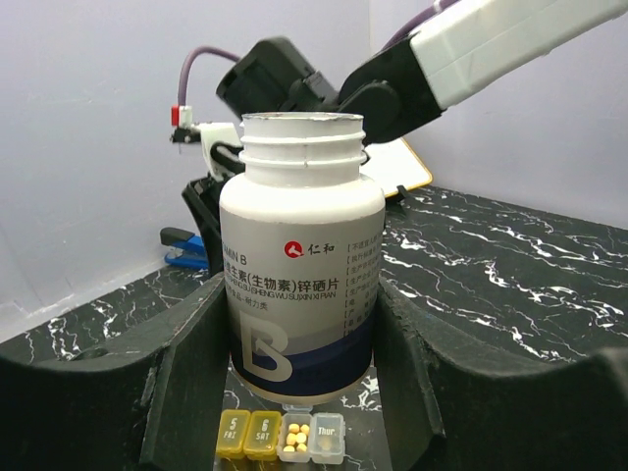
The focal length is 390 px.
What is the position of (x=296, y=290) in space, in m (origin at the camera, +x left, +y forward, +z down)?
(0.003, 0.104, 0.014)

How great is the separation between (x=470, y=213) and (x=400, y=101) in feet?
1.66

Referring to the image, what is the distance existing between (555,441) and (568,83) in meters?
0.75

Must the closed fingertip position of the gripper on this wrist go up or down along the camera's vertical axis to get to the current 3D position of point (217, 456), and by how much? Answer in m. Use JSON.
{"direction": "down", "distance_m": 0.180}

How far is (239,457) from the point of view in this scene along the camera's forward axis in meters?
0.33

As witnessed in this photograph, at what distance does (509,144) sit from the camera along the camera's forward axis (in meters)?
0.73

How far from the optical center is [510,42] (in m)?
0.23

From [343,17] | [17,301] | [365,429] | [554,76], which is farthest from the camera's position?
[343,17]

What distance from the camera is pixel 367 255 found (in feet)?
0.36

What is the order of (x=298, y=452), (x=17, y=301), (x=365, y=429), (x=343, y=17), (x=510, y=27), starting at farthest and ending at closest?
1. (x=343, y=17)
2. (x=17, y=301)
3. (x=365, y=429)
4. (x=298, y=452)
5. (x=510, y=27)

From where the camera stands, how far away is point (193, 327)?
96 millimetres

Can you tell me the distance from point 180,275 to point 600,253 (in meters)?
0.64

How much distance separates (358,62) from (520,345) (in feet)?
2.31

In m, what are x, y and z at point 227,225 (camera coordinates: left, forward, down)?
(0.023, 0.109, -0.004)

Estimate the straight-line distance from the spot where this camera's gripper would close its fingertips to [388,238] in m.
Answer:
0.53

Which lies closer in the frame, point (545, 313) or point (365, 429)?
point (365, 429)

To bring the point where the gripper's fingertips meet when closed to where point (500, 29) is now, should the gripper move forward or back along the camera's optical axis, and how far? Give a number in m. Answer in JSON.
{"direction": "forward", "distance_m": 0.084}

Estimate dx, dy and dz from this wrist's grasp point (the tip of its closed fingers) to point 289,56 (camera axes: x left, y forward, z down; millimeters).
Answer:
(11, 141, -157)

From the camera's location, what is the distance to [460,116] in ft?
2.56

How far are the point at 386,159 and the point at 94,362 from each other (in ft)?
2.60

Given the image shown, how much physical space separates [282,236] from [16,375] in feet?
0.21

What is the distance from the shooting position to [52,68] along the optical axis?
1.699ft

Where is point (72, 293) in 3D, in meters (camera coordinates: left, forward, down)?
(0.377, 0.612, 0.090)

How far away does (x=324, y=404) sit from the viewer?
1.262 ft

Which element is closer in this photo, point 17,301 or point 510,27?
point 510,27

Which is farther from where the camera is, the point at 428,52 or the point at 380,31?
the point at 380,31

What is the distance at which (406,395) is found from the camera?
9.3cm
